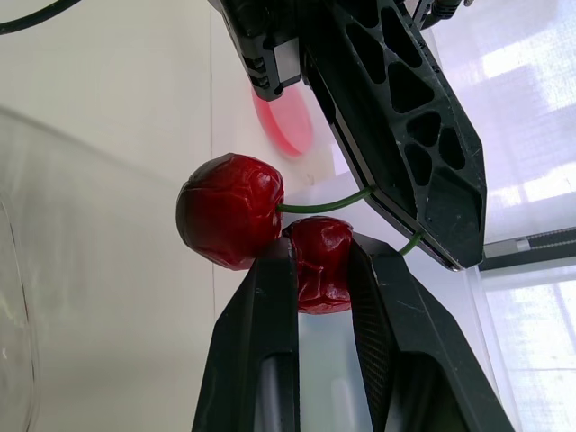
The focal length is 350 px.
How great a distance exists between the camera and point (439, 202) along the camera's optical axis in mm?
81

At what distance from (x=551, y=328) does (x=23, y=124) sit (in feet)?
2.595

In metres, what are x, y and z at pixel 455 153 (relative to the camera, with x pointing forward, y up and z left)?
(0.081, 0.015, -0.038)

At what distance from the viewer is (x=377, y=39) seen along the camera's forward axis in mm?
82

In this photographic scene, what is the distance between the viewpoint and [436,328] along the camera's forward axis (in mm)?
62

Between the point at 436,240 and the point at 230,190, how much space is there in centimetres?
5.3

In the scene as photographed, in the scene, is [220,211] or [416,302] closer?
[416,302]

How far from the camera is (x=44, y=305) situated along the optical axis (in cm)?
21.5

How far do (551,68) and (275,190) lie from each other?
0.845m

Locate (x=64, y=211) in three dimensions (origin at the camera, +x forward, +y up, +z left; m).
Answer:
(0.242, 0.004, 0.157)

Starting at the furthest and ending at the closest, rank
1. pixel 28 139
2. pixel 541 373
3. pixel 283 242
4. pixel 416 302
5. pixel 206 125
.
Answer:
pixel 541 373
pixel 206 125
pixel 28 139
pixel 283 242
pixel 416 302

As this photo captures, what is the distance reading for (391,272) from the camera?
0.073 metres

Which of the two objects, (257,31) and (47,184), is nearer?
(257,31)

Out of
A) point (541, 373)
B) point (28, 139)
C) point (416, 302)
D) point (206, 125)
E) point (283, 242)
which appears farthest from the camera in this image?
point (541, 373)

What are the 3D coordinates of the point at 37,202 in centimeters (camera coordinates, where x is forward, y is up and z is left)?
(22.9, 0.9, 16.6)

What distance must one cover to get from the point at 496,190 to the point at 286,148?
1.489 feet

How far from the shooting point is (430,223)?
8.2 cm

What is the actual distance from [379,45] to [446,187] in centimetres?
3.7

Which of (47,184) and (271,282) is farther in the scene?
(47,184)

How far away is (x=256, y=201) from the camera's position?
95 mm

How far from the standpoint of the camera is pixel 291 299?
0.067 meters

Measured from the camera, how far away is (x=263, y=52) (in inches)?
4.10

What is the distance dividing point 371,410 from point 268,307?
1.20 inches
